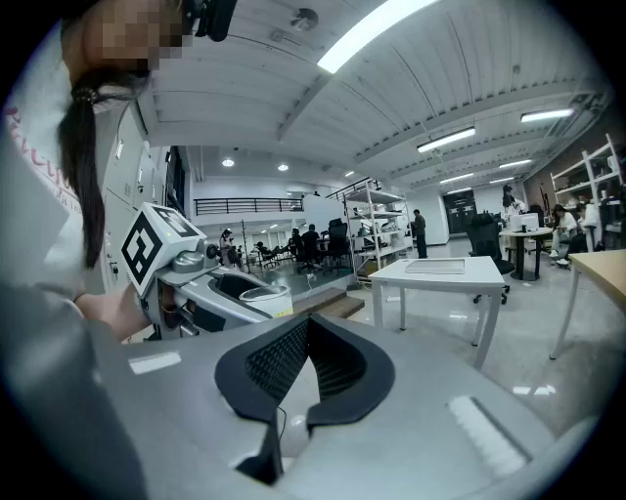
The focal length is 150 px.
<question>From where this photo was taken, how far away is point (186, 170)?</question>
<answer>156.5 in.</answer>
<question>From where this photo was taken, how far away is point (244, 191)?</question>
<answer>246.3 in.</answer>
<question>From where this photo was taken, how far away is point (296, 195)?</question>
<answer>306.0 in.</answer>
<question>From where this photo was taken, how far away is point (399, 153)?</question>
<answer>103.2 in.</answer>
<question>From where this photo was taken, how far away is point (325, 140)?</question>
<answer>82.2 in.</answer>
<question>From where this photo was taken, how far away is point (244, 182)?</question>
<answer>245.9 in.</answer>
